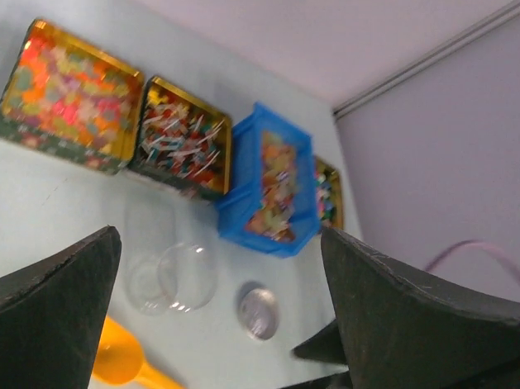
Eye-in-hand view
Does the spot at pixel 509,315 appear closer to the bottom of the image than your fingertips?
yes
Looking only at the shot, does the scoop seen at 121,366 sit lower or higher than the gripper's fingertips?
lower
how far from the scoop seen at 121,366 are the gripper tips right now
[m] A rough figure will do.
0.35
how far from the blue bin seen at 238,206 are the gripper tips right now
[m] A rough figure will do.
0.43
